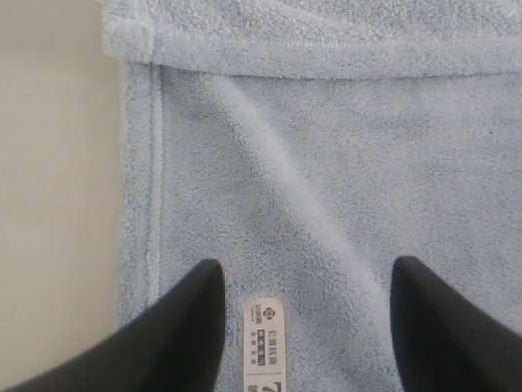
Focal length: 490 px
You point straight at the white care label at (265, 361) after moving 2cm to the left and 9cm down.
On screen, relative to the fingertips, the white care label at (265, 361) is lower.
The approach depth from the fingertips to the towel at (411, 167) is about 15cm.
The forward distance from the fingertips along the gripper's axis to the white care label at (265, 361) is 10cm.
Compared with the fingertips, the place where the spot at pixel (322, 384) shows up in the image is lower.
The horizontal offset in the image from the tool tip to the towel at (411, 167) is 5cm to the right.
